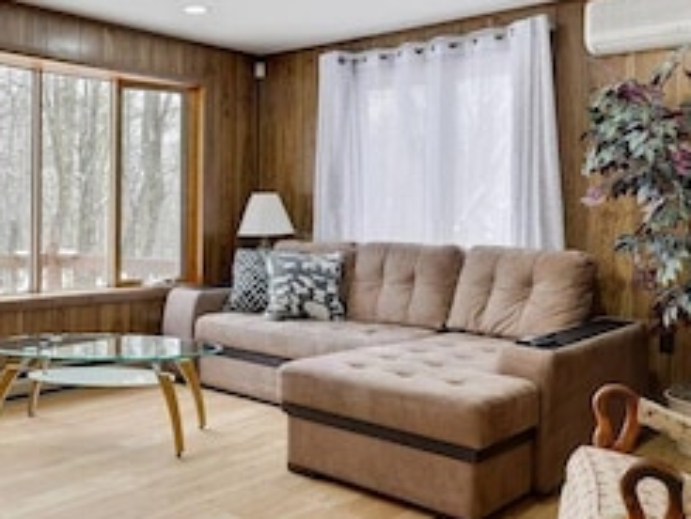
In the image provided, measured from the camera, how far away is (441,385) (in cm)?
299

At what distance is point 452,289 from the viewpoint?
4.50 meters

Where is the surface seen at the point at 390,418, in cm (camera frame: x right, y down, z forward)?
(14, 59, 295)

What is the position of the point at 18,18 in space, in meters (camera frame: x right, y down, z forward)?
(-1.88, -1.39, 3.99)

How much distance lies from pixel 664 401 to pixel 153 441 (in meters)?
2.50

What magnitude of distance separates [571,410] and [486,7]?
2.36 m

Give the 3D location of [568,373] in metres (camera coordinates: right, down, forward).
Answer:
(0.86, 0.45, 3.27)

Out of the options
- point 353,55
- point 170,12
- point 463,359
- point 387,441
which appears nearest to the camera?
point 387,441

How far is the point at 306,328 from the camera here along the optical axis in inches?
170

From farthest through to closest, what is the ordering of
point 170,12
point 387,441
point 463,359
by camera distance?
point 170,12 → point 463,359 → point 387,441

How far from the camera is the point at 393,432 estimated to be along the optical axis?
9.71 feet

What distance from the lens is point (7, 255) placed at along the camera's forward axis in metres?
4.15

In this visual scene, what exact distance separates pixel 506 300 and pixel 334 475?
157 cm

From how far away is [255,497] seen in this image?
2926 mm

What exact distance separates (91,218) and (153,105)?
0.92 m

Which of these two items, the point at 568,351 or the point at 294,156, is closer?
the point at 568,351

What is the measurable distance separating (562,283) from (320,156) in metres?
1.88

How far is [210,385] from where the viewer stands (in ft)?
14.9

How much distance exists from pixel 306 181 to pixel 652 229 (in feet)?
7.84

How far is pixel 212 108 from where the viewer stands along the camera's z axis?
5.26 m

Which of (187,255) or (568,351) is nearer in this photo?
(568,351)

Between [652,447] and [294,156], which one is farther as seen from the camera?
[294,156]

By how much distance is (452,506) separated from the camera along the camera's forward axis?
2.83m
